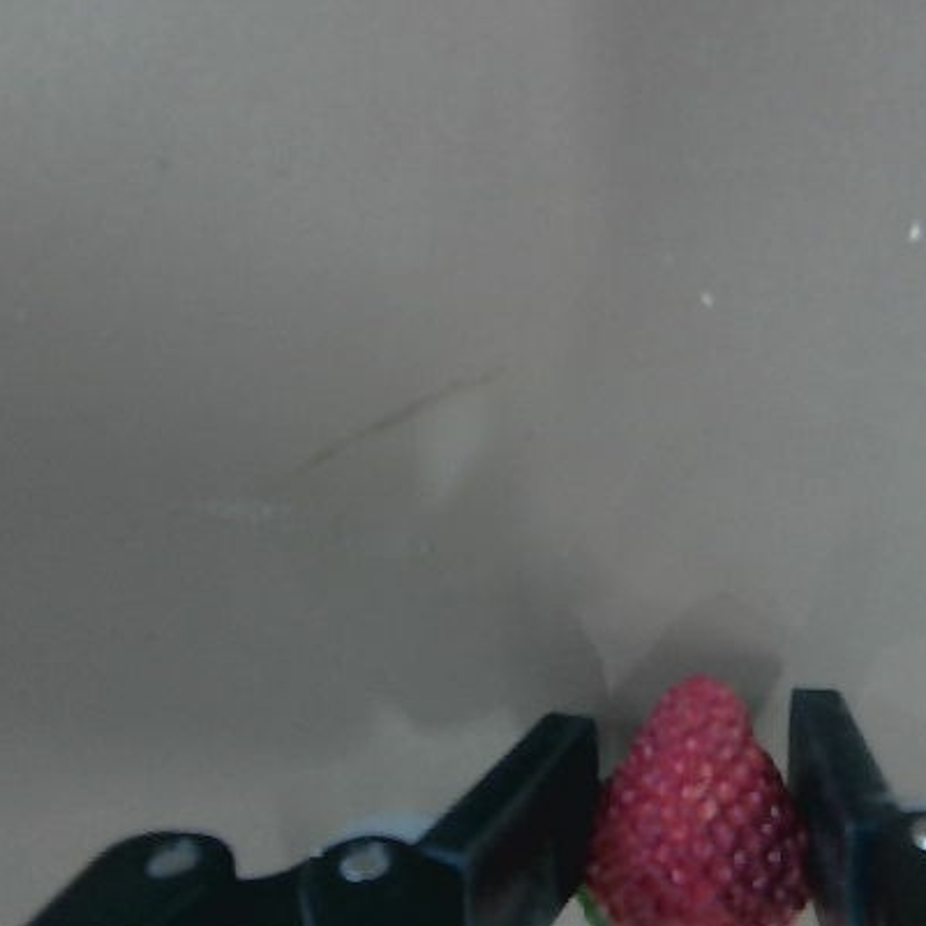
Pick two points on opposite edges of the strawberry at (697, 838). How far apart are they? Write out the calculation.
Physical size ~ 2.9 cm
Endpoints: (583, 896), (785, 795)
Size in the image = sqrt((785 - 583)**2 + (896 - 795)**2) = 226 px
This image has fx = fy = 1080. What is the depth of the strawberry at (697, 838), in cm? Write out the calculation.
Depth = focal length * physical size / size in the image = 1080 * 2.9 / 226 = 13.9 cm
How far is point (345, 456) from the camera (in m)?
0.122
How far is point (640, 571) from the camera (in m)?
0.138
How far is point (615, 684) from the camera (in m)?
0.147
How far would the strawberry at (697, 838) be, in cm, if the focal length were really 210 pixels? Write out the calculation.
Depth = focal length * physical size / size in the image = 210 * 2.9 / 226 = 2.7 cm
